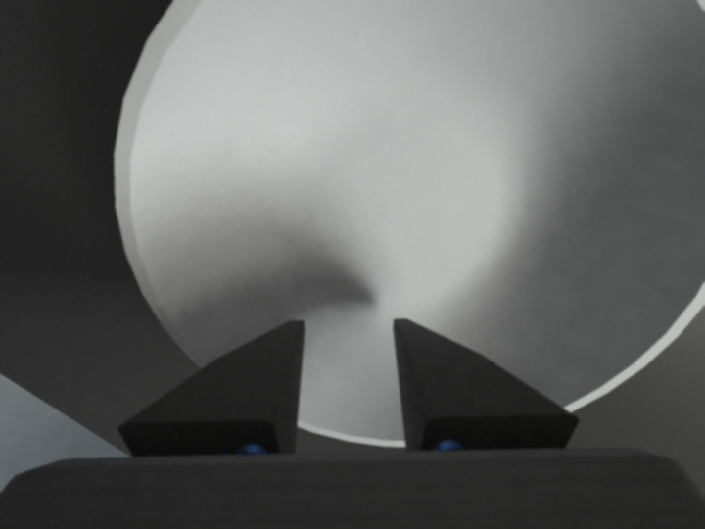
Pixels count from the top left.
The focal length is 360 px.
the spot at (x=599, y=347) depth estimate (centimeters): 9.7
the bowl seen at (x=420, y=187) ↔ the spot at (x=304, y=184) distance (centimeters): 3.2
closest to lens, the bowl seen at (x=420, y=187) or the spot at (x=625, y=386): bowl seen at (x=420, y=187)
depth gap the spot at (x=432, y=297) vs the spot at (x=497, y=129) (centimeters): 2.8
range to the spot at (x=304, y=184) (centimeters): 10.0
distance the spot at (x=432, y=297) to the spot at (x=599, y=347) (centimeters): 4.7
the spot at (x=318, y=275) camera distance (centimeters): 11.6
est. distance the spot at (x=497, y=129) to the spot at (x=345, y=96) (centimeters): 3.9
